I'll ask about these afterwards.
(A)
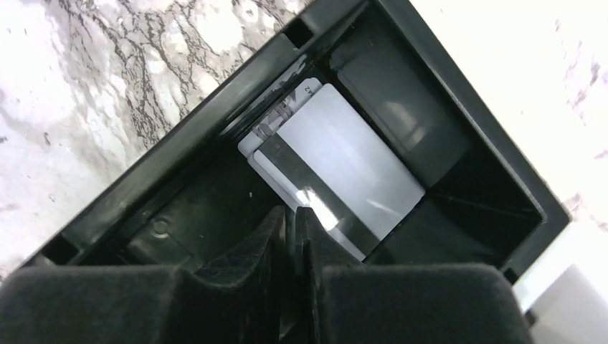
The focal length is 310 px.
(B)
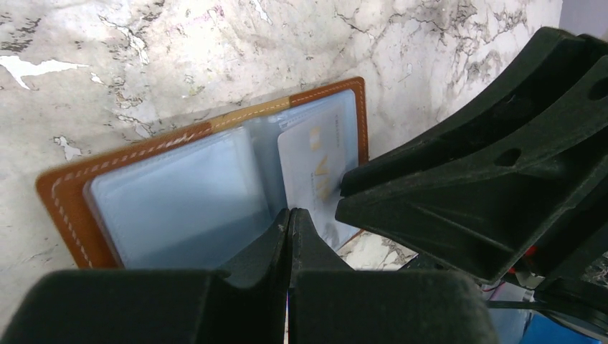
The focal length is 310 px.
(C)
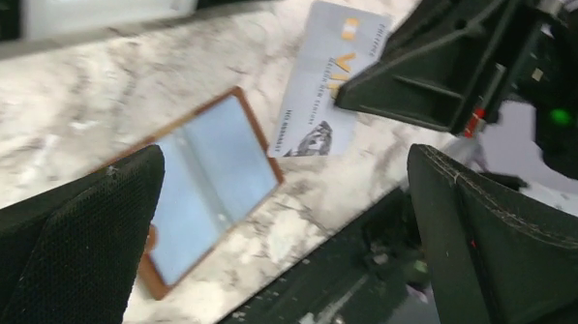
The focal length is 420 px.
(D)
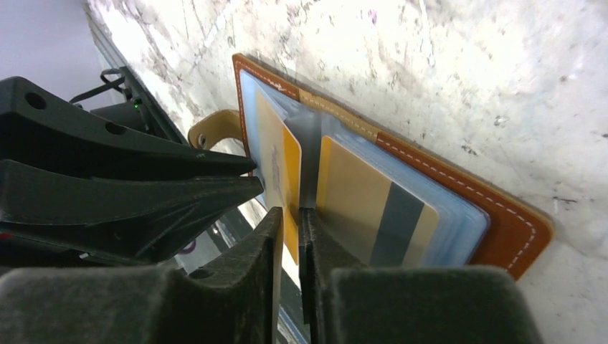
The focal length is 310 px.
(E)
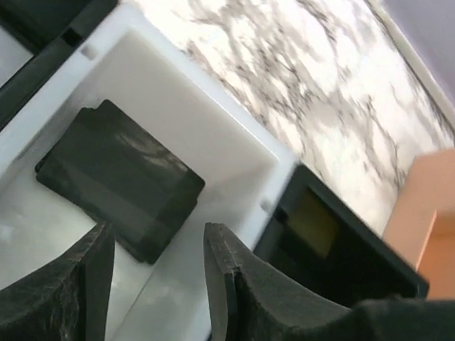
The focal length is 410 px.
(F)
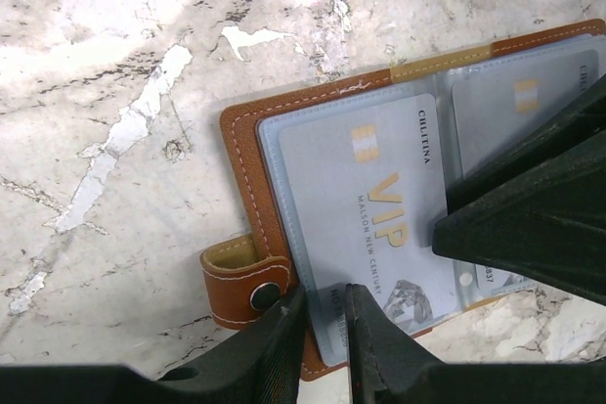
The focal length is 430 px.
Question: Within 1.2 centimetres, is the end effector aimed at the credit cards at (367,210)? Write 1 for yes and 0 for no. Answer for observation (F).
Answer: 0

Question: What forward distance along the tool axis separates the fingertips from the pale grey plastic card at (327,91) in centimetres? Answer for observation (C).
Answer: 6.5 centimetres

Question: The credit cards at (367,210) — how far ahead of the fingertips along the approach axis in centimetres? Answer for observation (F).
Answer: 1.9 centimetres

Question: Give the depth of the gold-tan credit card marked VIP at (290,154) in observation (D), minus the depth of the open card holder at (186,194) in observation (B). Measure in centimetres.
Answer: 2.3 centimetres

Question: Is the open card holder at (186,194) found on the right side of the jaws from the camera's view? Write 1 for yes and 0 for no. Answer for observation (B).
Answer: 0

